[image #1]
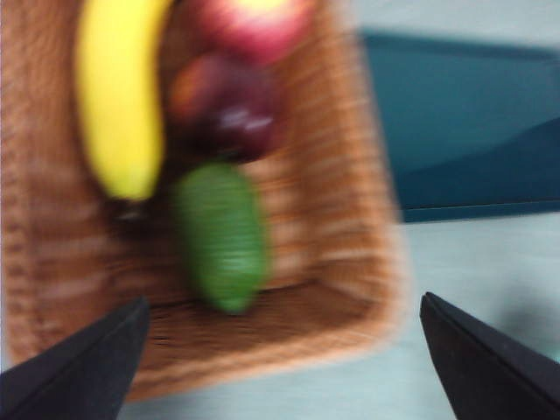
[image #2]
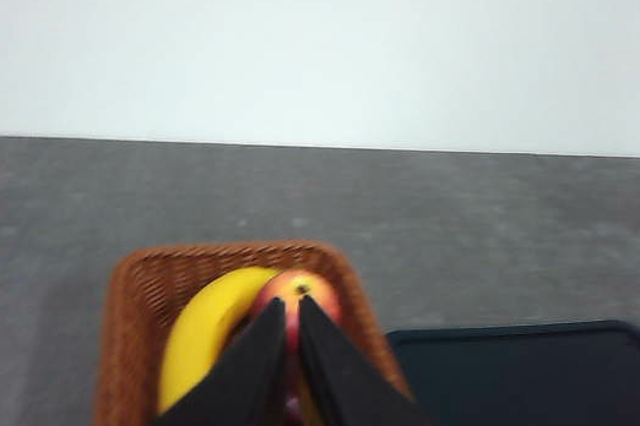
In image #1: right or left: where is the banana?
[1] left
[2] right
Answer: [1] left
